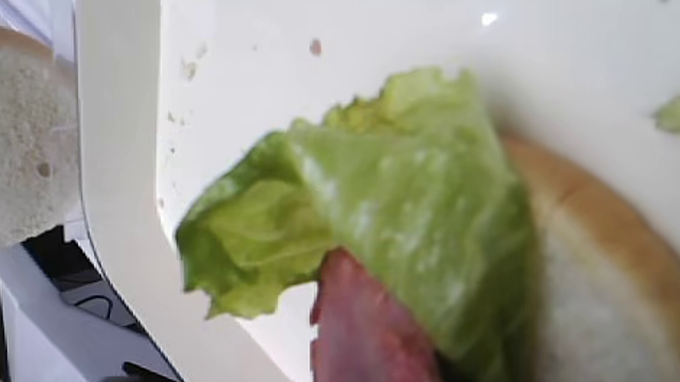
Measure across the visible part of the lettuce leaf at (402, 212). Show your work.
True span ≈ 4.9 cm
Opposite edges: (235, 165), (531, 249)
Apparent span = √((531 − 235)² + (249 − 165)²) = 308 px
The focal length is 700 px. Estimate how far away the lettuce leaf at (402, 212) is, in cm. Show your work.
Distance from the camera = focal length × true span ÷ apparent span = 700 × 4.9 ÷ 308 = 11.1 cm
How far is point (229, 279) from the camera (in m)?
0.13
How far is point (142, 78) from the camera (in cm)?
22.9
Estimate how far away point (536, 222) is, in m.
0.11
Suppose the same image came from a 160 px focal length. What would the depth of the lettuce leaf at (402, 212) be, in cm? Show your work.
Distance from the camera = focal length × true span ÷ apparent span = 160 × 4.9 ÷ 308 = 2.5 cm
